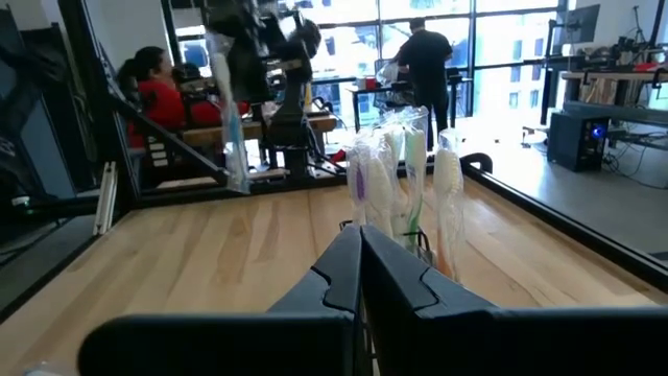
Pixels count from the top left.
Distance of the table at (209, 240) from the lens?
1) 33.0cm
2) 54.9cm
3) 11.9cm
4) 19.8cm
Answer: 2)
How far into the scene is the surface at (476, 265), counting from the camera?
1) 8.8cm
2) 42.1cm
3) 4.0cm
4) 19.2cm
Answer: 2)
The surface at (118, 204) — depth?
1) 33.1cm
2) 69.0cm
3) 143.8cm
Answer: 2)
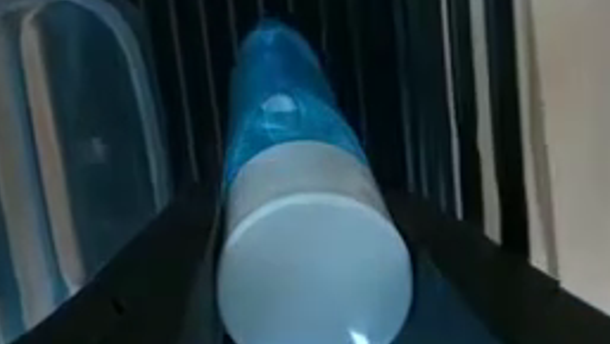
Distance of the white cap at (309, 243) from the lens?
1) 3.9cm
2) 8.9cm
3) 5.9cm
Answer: 2)
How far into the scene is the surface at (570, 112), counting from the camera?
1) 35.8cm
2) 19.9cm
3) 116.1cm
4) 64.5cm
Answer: 2)
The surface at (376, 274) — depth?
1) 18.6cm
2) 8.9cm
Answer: 2)
